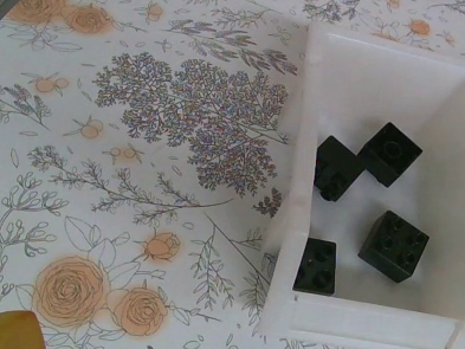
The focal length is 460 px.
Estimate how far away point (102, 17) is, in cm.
35.3
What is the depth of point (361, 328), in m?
0.243
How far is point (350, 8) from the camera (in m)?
0.416
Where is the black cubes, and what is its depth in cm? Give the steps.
Pixel: (393, 244)
Opposite edges: (370, 231), (418, 263)
Span in pixels = sqrt((418 - 370)^2 + (263 - 231)^2) = 58 px
Physical span ≈ 3.5 cm
Depth = focal length * physical span / span in pixels = 460 * 3.5 / 58 = 27.8 cm
